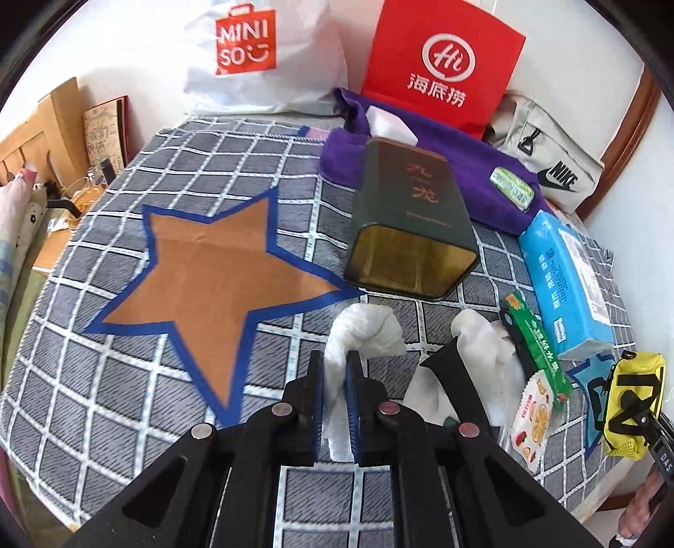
1. Quick one: depth of the point at (246, 214)?
19.7cm
2. Quick one: depth of the point at (513, 332)?
16.2cm
3. Quick one: depth of the point at (371, 160)?
17.2cm
